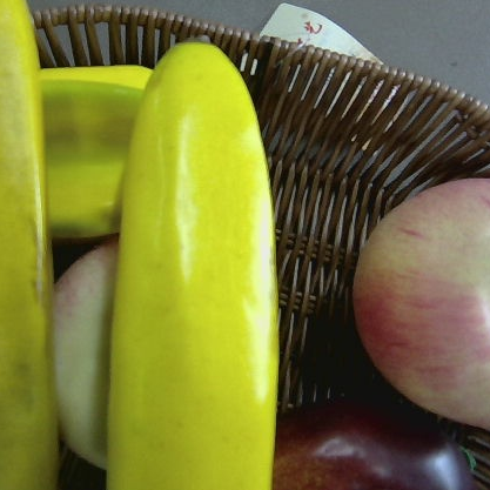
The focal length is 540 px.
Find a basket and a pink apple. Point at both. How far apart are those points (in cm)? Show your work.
Basket: at (360, 134), depth: about 22.2 cm
Pink apple: at (449, 275), depth: about 16.3 cm
Difference across the image: about 5.2 cm
Depth difference = 22.2 - 16.3 = 5.9 cm
Total distance = sqrt(difference across the image^2 + depth difference^2) = sqrt(5.2^2 + 5.9^2) = 7.9 cm
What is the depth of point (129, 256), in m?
0.114
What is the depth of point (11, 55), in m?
0.135
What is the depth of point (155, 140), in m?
0.118
